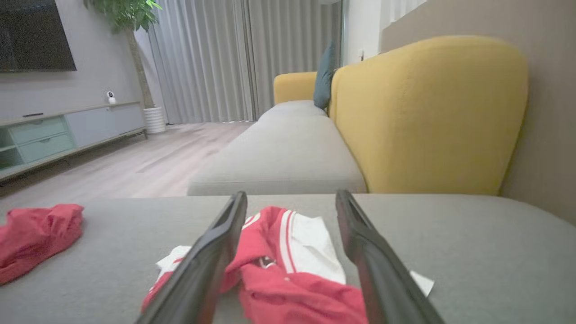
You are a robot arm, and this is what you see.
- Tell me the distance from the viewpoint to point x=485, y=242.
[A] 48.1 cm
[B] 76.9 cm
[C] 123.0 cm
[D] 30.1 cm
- D
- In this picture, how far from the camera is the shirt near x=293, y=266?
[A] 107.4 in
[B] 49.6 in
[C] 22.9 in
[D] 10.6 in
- D
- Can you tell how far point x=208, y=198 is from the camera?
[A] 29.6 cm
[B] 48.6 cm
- B
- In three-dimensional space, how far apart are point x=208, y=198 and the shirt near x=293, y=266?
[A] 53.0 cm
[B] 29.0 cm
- B
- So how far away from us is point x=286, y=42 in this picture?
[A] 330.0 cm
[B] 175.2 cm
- A
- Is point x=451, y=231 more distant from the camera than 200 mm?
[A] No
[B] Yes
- B
